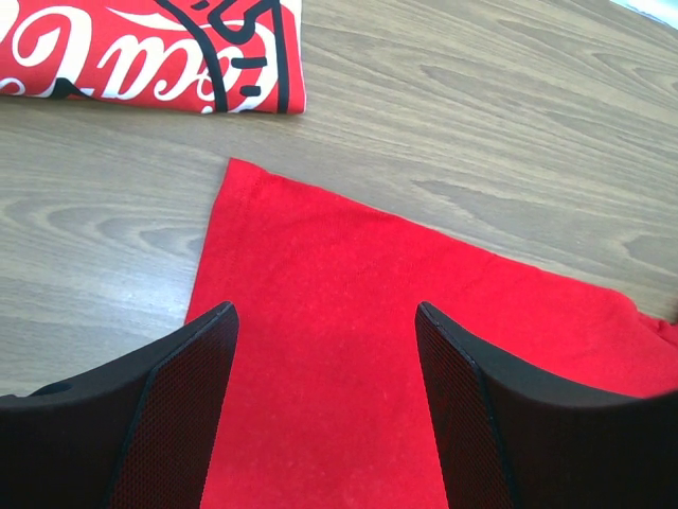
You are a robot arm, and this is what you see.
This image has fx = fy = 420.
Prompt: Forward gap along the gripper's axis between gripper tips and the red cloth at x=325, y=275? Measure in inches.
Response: Approx. 3.2 in.

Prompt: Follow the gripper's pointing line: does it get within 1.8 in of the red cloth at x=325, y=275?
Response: No.

